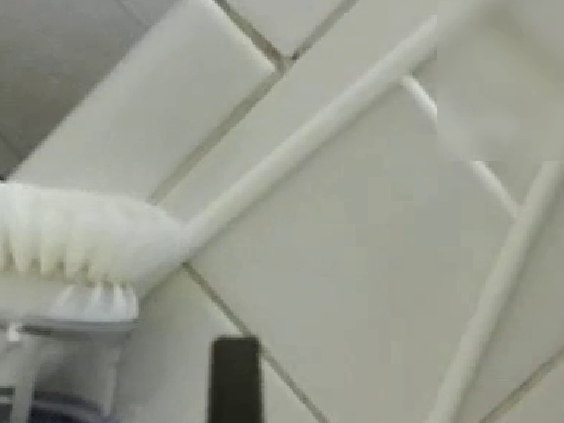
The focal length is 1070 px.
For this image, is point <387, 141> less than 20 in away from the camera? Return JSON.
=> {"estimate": true}
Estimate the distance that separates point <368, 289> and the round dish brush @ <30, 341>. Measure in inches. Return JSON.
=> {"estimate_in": 3.7}
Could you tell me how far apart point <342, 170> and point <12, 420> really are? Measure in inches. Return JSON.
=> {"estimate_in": 4.5}
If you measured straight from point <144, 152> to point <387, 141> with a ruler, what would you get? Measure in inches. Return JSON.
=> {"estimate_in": 2.9}
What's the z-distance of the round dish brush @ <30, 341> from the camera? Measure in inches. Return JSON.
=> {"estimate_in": 10.9}
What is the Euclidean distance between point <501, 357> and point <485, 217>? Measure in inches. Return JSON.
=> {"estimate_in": 1.5}
